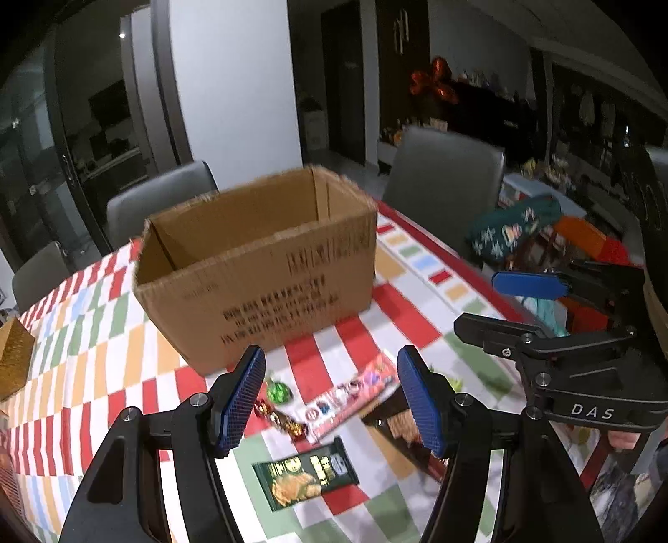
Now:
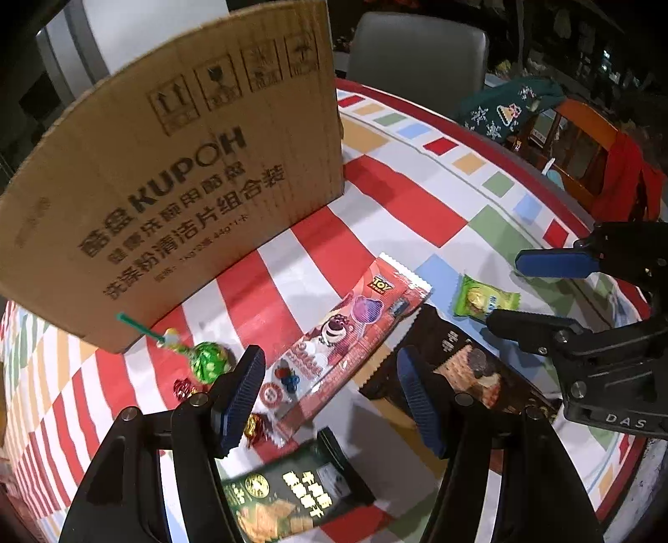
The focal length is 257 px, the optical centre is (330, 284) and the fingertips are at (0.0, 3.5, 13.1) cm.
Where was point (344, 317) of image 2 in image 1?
[358, 380]
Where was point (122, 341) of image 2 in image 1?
[211, 369]
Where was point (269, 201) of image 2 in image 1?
[327, 311]
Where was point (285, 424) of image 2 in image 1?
[317, 431]
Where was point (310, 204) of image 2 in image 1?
[348, 313]
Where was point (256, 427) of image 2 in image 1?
[301, 431]
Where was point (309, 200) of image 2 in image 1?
[348, 311]
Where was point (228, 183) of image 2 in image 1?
[311, 300]
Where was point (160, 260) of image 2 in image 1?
[261, 330]
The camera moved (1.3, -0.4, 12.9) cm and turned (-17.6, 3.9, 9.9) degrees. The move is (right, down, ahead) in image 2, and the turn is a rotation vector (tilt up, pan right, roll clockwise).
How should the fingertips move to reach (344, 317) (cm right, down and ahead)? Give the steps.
In image 1: (358, 380)
Lens distortion: too large to triangulate
Depth ≈ 14.0 cm
Right of the camera = (x - centre x) * depth / focal length = (344 - 330) * 14.0 / 257 = 0.8 cm
Down from the camera = (y - centre y) * depth / focal length = (317 - 284) * 14.0 / 257 = 1.8 cm
From the fingertips = (right, down, depth) - fingertips = (0.8, 1.8, 14.0) - (0.0, 3.5, 13.1) = (0.8, -1.7, 0.9) cm
Between the fingers? maybe
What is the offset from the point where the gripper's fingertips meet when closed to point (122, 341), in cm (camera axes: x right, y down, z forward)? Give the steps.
In image 1: (211, 369)
Lens distortion: too large to triangulate
Depth ≈ 14.3 cm
Right of the camera ≈ -15.6 cm
Down from the camera ≈ 4.3 cm
From the fingertips = (right, down, depth) - fingertips = (-15.6, 4.3, 14.3) - (0.0, 3.5, 13.1) = (-15.6, 0.8, 1.2) cm
Between the fingers? no
